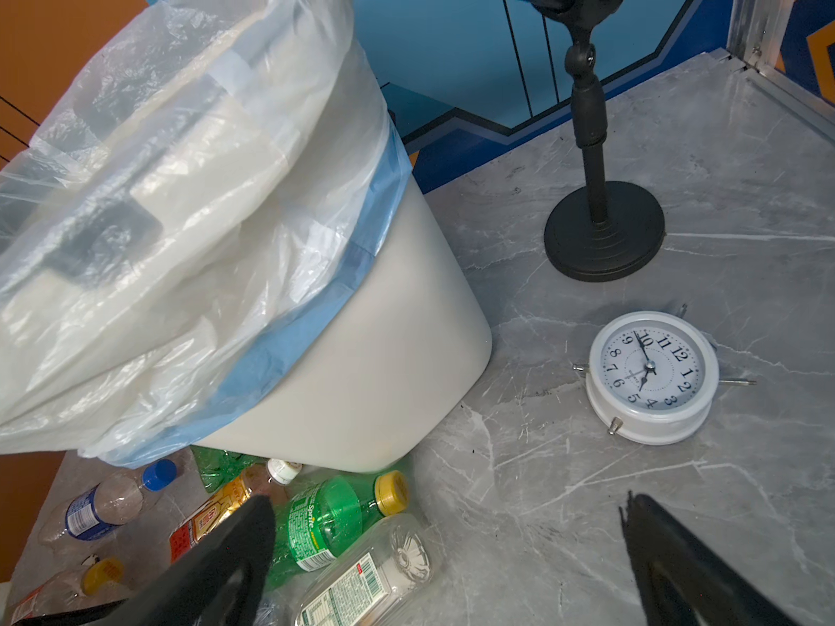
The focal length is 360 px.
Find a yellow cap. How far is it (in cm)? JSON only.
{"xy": [391, 485], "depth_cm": 29.7}
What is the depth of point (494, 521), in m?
0.291
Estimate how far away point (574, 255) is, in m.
0.360
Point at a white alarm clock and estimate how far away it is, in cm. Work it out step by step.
Location: (653, 366)
Opposite edges: (630, 439), (671, 315)
Apparent size = sqrt((671 - 630)**2 + (439 - 315)**2) = 131 px
True size ~ 9.1 cm
Distance = focal length * true size / apparent size = 360 * 9.1 / 131 = 25.0 cm
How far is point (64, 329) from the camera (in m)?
0.108
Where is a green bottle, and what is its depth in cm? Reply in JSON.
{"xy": [327, 516], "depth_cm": 29.4}
